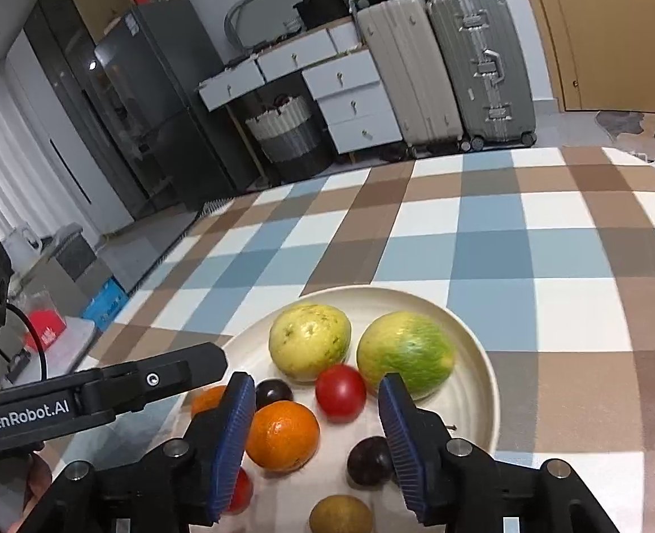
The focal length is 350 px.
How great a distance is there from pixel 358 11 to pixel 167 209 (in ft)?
6.998

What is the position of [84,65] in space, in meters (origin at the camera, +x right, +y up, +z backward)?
(-1.780, 1.575, -1.798)

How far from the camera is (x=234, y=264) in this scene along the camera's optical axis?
41.1 centimetres

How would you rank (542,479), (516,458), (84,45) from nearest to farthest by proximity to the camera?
(542,479) < (516,458) < (84,45)

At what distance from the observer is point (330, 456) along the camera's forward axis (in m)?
0.173

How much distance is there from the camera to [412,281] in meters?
0.270

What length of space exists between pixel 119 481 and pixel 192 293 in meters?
0.354

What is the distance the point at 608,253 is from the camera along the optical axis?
206 millimetres

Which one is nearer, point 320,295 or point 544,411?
point 544,411

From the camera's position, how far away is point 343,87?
149.8 centimetres

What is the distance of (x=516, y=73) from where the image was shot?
44.67 inches

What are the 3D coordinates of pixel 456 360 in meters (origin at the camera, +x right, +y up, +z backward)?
(0.074, -0.052, -0.183)

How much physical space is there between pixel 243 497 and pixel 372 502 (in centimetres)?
7.1

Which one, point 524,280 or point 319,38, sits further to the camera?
point 319,38

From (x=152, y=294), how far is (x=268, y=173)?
177.2cm

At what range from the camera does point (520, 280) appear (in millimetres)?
226

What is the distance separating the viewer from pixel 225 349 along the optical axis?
24.4 cm

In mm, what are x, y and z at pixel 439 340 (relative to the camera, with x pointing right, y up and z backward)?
(56, -36, -165)

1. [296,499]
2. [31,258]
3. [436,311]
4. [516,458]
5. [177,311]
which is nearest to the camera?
[516,458]

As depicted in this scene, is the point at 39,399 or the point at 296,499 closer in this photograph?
the point at 39,399

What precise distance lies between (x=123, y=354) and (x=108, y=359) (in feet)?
0.098

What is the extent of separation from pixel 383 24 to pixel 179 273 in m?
1.382

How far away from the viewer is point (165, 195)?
253.4cm
